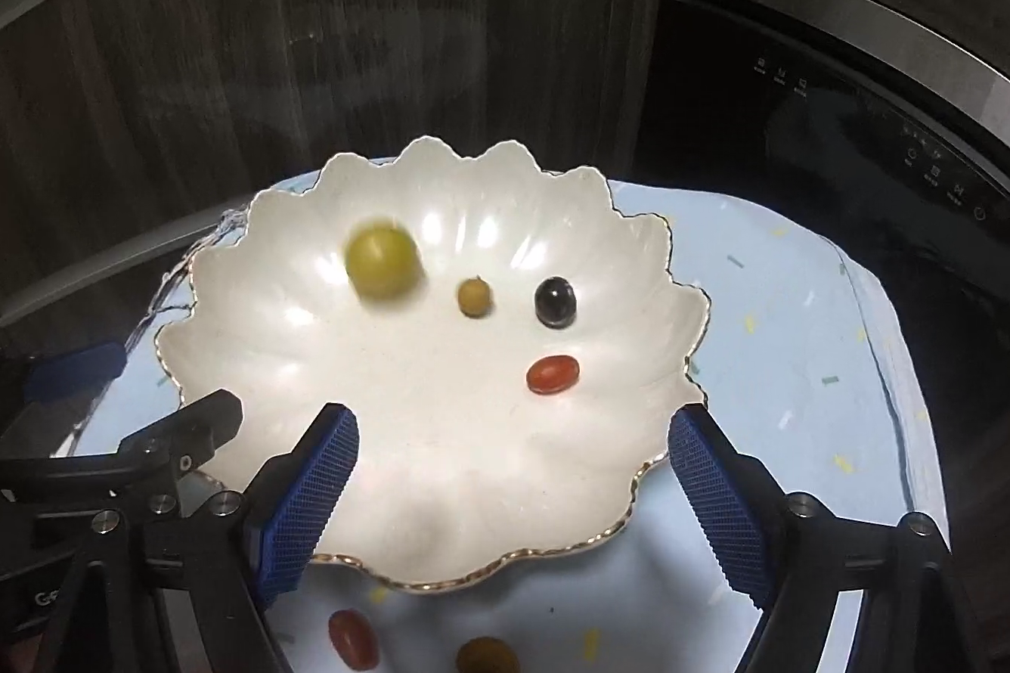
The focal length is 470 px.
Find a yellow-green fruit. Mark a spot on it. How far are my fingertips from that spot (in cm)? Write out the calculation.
Where the fingertips would meet: at (514, 406), depth ≈ 12.9 cm
Yellow-green fruit: at (384, 262), depth ≈ 28.0 cm
Forward = object depth - fingertip depth = 28.0 - 12.9 = 15.1 cm
Right of the fingertips ≈ -7.9 cm
Down from the fingertips ≈ -4.6 cm
Straight-line distance = √(forward² + right² + down²) = √(15.1² + (-7.9)² + (-4.6)²) = 17.7 cm
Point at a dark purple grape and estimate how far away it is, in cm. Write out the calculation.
Pixel: (557, 302)
Opposite edges: (555, 277), (555, 329)
Size in pixels = 329 - 277 = 52 px
Actual size ≈ 3.1 cm
Distance = focal length × actual size / size in pixels = 470 × 3.1 / 52 = 28.0 cm
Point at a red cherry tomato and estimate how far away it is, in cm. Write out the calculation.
Pixel: (553, 372)
Opposite edges: (526, 383), (579, 365)
Size in pixels = √((579 - 526)² + (383 - 365)²) = 56 px
Actual size ≈ 3.0 cm
Distance = focal length × actual size / size in pixels = 470 × 3.0 / 56 = 25.2 cm
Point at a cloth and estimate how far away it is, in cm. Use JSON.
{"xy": [787, 363], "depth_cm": 26.4}
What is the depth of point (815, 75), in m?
0.35
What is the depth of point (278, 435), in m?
0.21
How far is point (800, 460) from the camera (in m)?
0.21
